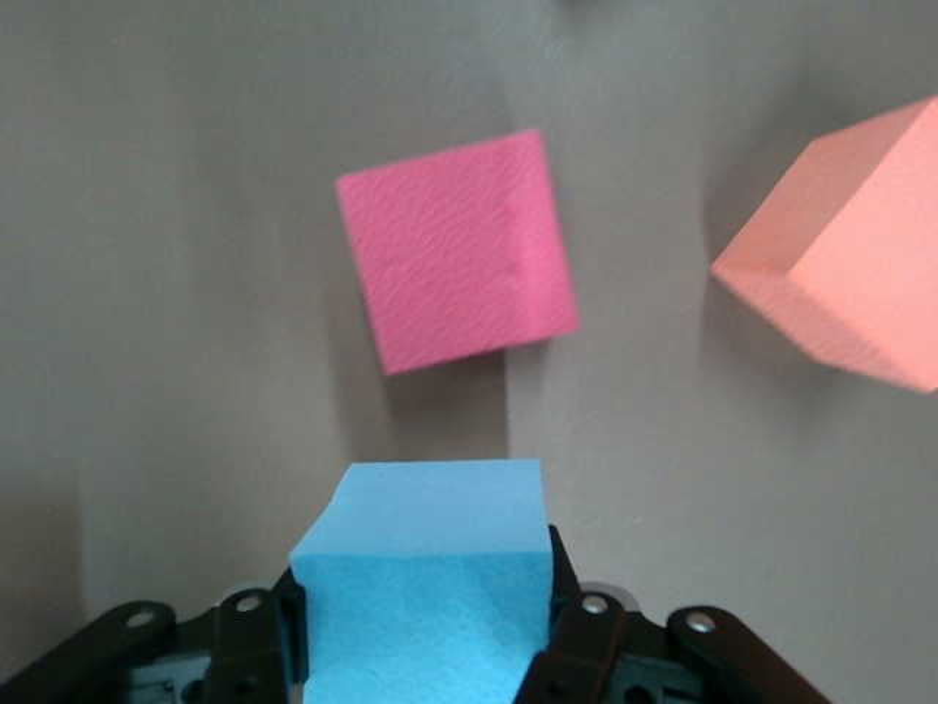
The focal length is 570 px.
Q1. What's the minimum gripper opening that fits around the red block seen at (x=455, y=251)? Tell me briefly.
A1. I'd estimate 6.0 cm.

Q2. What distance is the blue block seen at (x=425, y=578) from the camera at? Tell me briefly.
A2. 11.9 cm from the camera.

